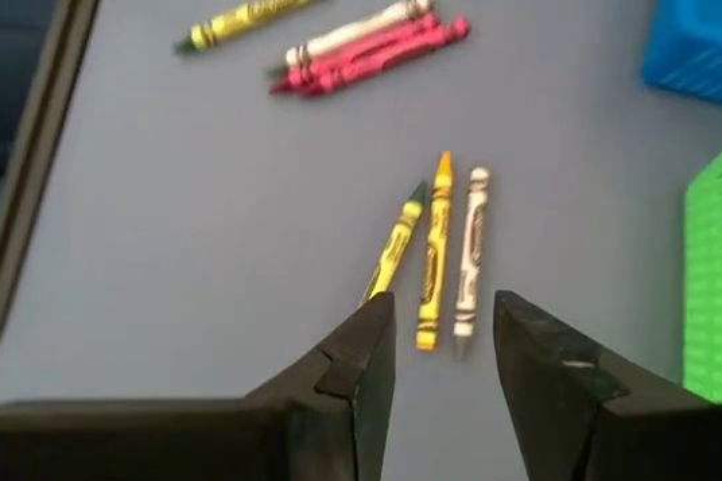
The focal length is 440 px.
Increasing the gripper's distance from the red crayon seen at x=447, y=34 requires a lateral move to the left.
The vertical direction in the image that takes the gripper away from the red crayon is down.
